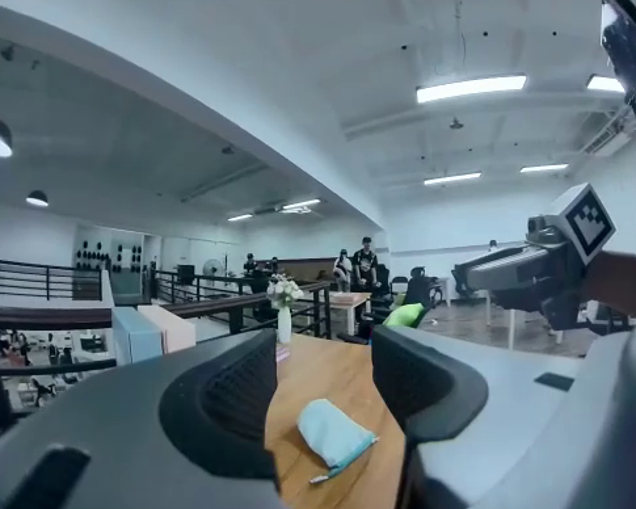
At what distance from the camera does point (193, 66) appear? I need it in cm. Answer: 75.7 cm.
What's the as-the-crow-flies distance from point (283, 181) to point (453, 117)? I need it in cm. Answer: Roughly 381.5 cm.
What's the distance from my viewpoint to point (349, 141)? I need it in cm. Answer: About 310.5 cm from the camera.
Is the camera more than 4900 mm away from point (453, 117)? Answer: No.
